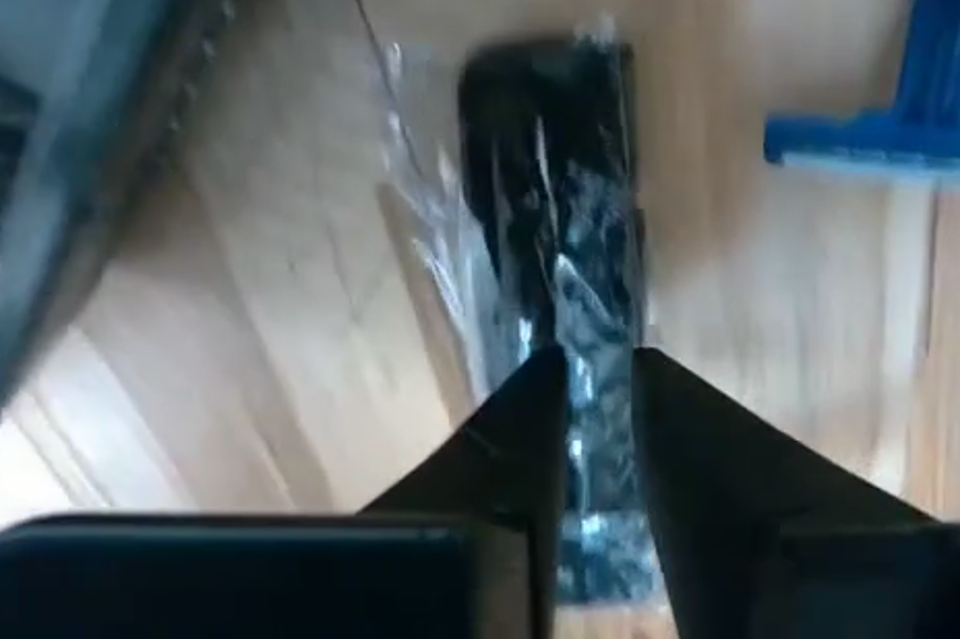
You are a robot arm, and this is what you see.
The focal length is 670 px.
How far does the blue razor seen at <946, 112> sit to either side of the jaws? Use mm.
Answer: Right 44mm.
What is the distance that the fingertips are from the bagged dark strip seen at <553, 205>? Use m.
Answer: Around 0.031m.
